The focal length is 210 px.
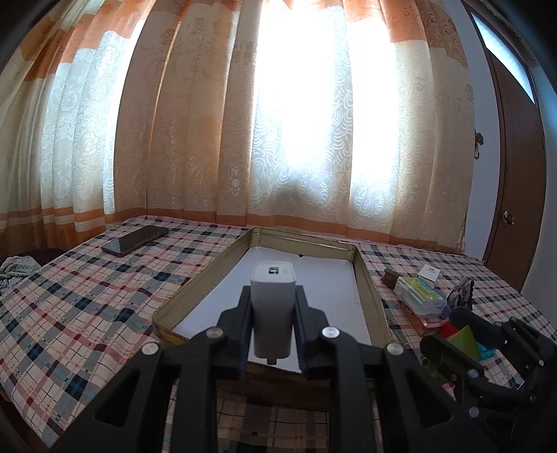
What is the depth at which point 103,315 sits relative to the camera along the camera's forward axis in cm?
17.9

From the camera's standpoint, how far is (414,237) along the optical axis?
22.00 inches

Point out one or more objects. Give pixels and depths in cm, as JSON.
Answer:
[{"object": "white USB charger plug", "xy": [272, 278], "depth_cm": 10.0}, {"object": "shallow gold-rimmed tin tray", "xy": [194, 278], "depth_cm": 21.3}, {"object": "black phone", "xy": [135, 240], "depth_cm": 37.5}]

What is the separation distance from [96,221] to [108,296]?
508 mm

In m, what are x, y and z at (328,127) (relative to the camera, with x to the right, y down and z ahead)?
(0.138, -0.274, 0.463)

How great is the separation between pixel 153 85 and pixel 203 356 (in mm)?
671

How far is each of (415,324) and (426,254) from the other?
0.39m

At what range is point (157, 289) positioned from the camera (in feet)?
0.83

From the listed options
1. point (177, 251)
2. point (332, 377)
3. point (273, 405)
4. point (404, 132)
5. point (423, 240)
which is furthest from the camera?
point (423, 240)

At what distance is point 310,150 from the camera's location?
1.643ft

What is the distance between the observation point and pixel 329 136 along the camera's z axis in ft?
1.55

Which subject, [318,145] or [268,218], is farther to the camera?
[268,218]

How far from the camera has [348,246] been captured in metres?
0.37

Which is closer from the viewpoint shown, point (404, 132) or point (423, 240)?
point (404, 132)

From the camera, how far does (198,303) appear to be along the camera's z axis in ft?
0.75

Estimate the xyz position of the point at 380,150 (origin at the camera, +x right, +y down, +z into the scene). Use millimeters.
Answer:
(286, -232, 476)

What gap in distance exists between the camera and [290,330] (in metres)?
0.10

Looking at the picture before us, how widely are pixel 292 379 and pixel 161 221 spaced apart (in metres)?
0.53
